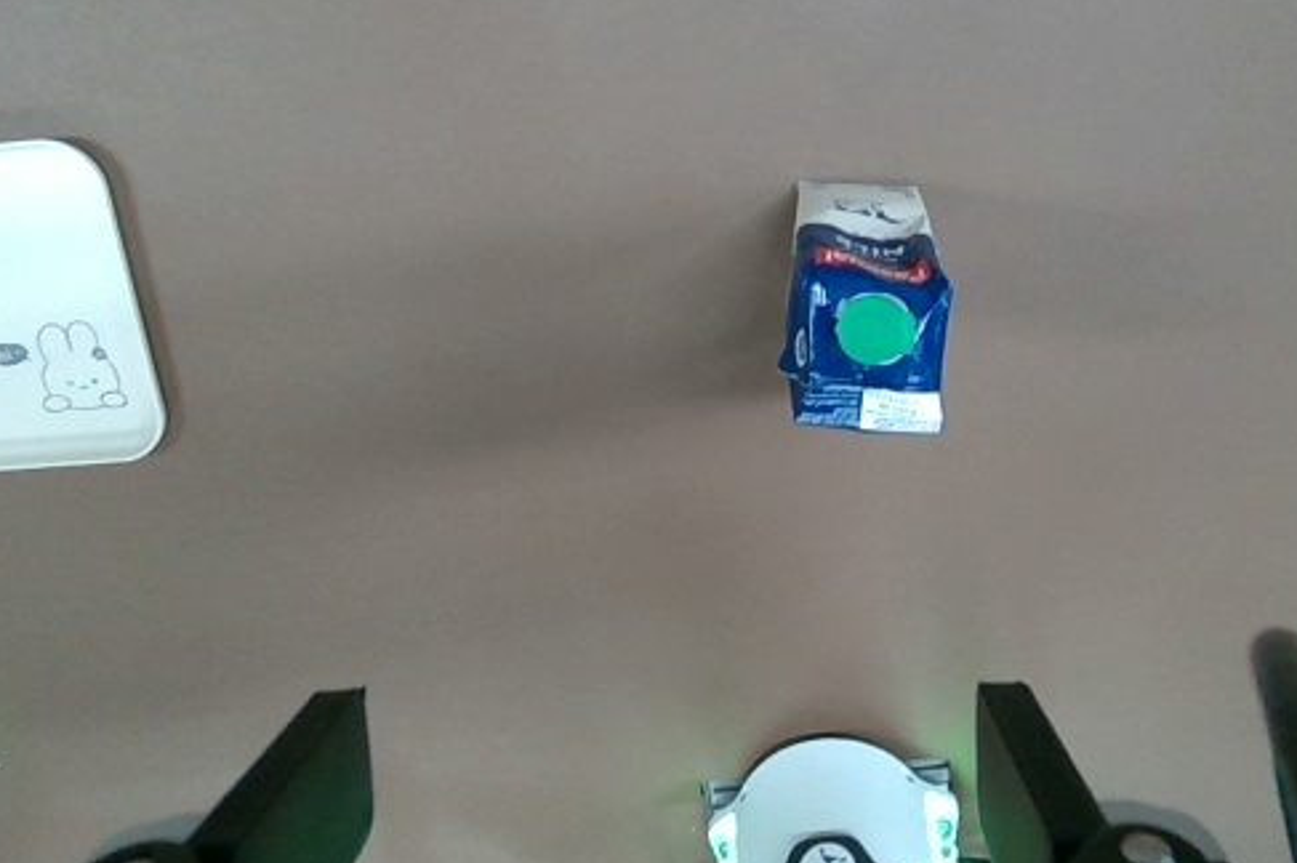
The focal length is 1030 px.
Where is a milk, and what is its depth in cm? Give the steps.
Pixel: (872, 342)
Opposite edges: (788, 300), (947, 313)
Apparent size = sqrt((947 - 788)^2 + (313 - 300)^2) = 160 px
True size ≈ 7.4 cm
Depth = focal length * true size / apparent size = 1030 * 7.4 / 160 = 47.6 cm
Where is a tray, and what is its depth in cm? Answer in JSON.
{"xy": [1, 307], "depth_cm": 67.8}
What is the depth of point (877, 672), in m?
0.754
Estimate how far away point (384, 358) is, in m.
0.692
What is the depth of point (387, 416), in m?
0.705
